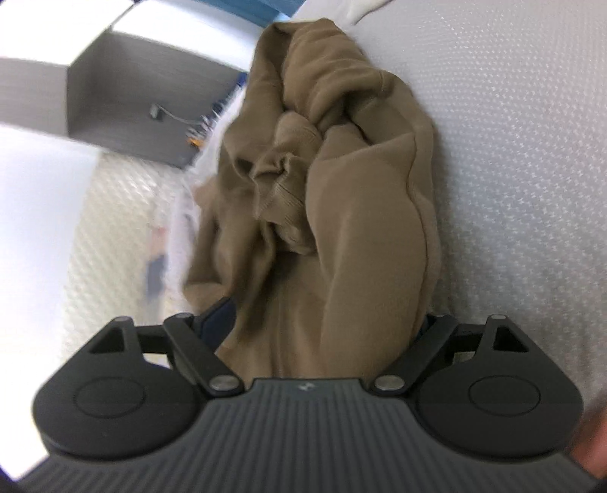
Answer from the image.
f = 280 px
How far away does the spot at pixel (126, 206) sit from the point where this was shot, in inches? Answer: 42.6 inches.
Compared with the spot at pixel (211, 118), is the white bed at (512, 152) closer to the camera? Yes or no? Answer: Yes.
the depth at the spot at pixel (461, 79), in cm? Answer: 17.8 centimeters.
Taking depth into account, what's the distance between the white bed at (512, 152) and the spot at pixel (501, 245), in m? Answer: 0.061 meters.
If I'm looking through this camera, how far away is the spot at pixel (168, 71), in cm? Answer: 117.8 centimeters.
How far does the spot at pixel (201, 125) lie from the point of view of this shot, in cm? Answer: 148.3 centimeters.
